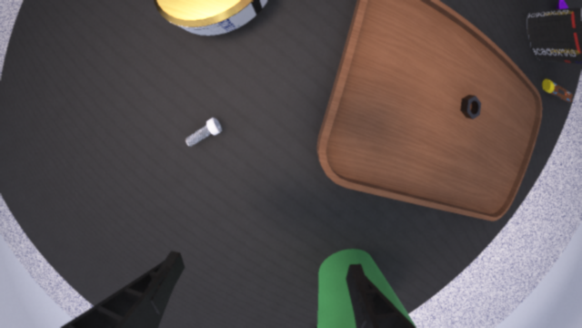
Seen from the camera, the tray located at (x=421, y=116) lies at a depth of 16 centimeters.
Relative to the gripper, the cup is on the right.
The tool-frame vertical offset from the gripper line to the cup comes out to 9 centimeters down.
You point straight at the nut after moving 18 centimeters right and 6 centimeters up.
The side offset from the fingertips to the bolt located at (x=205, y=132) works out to 5 centimeters left.
